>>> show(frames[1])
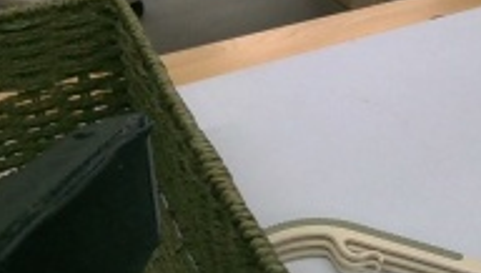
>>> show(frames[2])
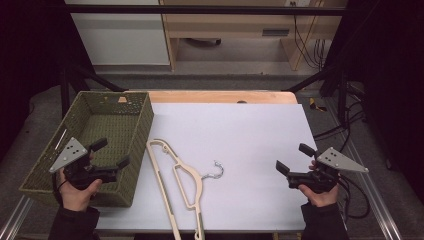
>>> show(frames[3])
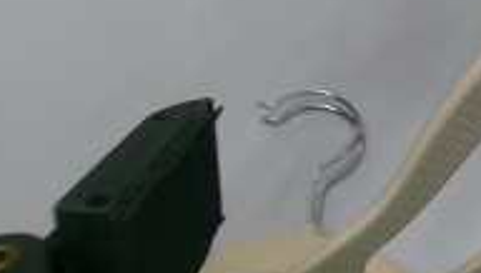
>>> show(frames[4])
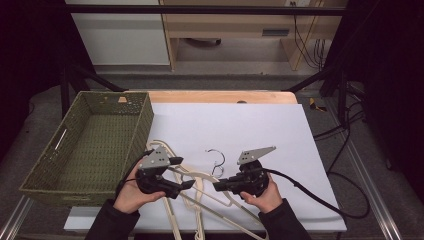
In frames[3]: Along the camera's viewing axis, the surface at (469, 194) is 9.6 inches out.
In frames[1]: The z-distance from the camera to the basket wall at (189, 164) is 9.6 inches.
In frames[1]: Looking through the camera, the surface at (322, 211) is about 13.8 inches away.
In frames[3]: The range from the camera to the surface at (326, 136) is 10.8 inches.
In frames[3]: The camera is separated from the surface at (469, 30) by 12.0 inches.
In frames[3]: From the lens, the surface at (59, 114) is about 11.9 inches away.
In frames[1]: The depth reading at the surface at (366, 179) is 14.6 inches.
